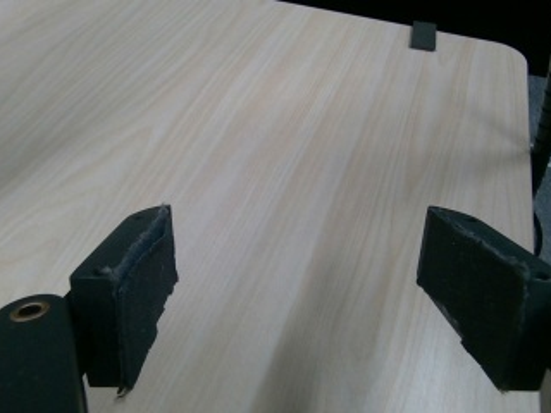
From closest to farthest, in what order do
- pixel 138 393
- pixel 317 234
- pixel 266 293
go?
pixel 138 393, pixel 266 293, pixel 317 234

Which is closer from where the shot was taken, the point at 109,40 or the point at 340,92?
the point at 340,92

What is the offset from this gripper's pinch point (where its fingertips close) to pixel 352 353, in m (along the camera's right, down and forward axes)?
(0.026, 0.055, 0.047)

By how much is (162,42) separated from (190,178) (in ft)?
0.531

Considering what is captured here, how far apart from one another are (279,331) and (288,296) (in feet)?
0.056

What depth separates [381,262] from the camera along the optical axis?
7.40 inches

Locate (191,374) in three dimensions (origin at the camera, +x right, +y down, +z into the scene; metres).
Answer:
(-0.035, 0.069, 0.153)

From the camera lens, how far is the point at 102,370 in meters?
0.070

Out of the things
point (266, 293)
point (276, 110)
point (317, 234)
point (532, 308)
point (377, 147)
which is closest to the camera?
point (532, 308)

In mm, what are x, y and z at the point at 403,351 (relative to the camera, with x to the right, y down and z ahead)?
(55, 63, 161)

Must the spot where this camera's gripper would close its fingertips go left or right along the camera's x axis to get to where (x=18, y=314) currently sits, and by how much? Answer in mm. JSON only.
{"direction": "left", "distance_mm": 52}

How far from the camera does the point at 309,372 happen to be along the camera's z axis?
15.5 cm

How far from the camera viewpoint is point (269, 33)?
325mm

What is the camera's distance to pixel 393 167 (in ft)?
0.749

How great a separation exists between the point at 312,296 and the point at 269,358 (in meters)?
0.035

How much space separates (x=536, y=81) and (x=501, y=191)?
4.871 ft

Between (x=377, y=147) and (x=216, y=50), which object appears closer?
(x=377, y=147)

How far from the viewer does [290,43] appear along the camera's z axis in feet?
1.033

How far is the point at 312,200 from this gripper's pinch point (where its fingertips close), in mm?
99

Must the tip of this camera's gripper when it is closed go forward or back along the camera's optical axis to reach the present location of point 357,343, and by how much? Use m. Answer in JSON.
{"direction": "forward", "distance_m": 0.049}

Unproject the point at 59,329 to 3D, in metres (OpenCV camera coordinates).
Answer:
(-0.035, 0.020, 0.060)

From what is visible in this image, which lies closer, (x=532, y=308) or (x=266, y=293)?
(x=532, y=308)

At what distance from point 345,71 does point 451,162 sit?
0.112 meters

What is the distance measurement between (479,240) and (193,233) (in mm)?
144

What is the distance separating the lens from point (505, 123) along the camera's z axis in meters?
0.257

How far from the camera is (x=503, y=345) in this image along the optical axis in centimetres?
7.3

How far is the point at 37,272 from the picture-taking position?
0.179 metres
